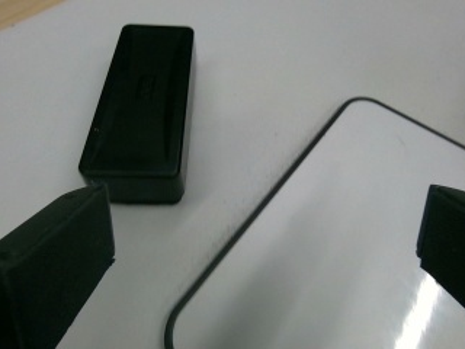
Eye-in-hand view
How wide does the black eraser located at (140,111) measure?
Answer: That'd be about 5.0 centimeters.
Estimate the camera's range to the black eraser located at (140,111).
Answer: It's roughly 17.2 centimeters from the lens.
